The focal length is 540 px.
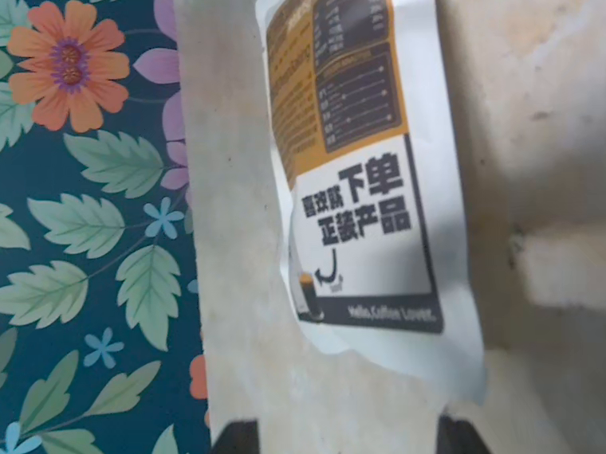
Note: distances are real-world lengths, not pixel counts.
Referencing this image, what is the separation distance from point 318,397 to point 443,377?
0.09 meters

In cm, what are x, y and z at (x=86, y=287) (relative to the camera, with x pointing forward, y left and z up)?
(45.6, 17.4, -4.3)

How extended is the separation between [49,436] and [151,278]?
0.423 feet

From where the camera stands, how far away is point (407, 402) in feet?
0.50

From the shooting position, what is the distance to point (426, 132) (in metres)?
0.11

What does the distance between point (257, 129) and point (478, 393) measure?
156mm

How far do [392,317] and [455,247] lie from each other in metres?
0.03

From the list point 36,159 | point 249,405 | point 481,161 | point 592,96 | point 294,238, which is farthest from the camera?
point 36,159

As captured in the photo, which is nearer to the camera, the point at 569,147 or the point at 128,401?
the point at 569,147

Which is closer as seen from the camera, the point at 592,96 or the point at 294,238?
the point at 592,96

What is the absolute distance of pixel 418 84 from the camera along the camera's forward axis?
4.45 inches

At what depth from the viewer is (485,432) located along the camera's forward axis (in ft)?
0.41

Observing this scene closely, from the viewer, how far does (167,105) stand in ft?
1.58

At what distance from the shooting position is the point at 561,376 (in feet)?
0.34

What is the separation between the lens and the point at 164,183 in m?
0.48

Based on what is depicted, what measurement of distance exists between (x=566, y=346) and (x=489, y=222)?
2.7 cm

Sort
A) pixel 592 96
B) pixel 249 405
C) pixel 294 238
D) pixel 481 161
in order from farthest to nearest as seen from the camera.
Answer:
pixel 249 405 > pixel 294 238 > pixel 481 161 > pixel 592 96

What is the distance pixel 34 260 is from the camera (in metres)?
0.44

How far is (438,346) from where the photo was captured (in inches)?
4.87

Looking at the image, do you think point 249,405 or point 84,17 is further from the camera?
point 84,17

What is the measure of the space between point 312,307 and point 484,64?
0.09m

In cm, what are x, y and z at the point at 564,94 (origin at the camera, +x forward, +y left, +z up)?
(9.3, -4.8, 2.3)

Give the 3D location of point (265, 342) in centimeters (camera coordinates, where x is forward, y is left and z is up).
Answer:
(26.0, 1.6, -4.8)
